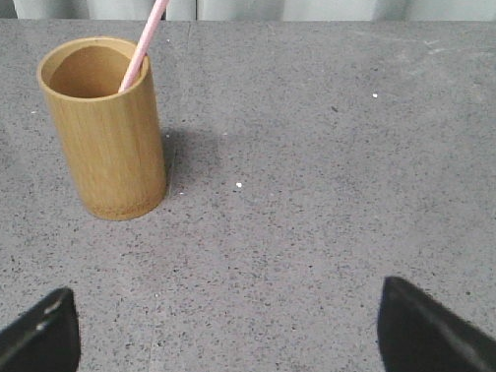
What distance separates the bamboo cup located at column 108, row 129 from the camera? Report lengths in mm. Roughly 333 mm from the viewpoint.
Must the jaws be moved left so they line up with the pale pink chopstick located at column 142, row 47? Yep
Along the gripper's forward direction, how far do the fingertips have left to the pale pink chopstick located at column 142, row 47? Report lengths in mm. About 263 mm.
Verify: TCP axis passes within 35 mm of the bamboo cup located at column 108, row 129. Nope
